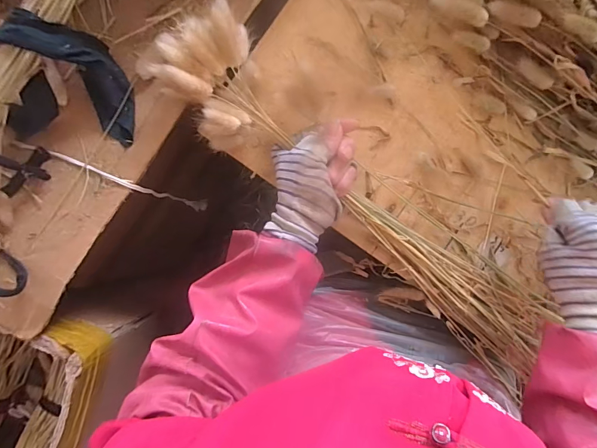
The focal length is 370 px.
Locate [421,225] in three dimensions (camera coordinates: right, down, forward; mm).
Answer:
(142, 2, 410)

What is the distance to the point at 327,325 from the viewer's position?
1.301ft

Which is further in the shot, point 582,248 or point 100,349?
point 100,349

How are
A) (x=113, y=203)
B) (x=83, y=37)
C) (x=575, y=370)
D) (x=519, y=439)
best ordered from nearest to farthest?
(x=519, y=439) < (x=575, y=370) < (x=83, y=37) < (x=113, y=203)

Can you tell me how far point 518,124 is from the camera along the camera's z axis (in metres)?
0.405

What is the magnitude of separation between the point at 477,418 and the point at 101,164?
0.385m

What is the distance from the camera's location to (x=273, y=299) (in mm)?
334

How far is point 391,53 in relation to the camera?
0.412 m

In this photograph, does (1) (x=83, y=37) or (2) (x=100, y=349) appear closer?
(1) (x=83, y=37)

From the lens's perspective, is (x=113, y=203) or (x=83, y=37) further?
(x=113, y=203)

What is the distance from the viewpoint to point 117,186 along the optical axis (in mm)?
383

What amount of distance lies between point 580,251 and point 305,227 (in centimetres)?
24.7

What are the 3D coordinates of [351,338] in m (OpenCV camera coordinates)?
(0.060, 0.128, 0.395)

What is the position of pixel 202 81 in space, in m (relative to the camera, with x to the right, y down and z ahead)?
(-0.076, -0.115, 0.327)

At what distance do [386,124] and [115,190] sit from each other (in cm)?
28.4

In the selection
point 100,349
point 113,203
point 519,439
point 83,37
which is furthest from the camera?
point 100,349

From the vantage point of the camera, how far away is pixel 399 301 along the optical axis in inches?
17.17

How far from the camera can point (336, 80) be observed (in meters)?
0.413

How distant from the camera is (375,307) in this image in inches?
17.21

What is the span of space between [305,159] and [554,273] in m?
0.254

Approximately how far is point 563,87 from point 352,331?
352mm

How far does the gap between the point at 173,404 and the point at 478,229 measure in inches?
14.04

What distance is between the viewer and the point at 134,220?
525 millimetres
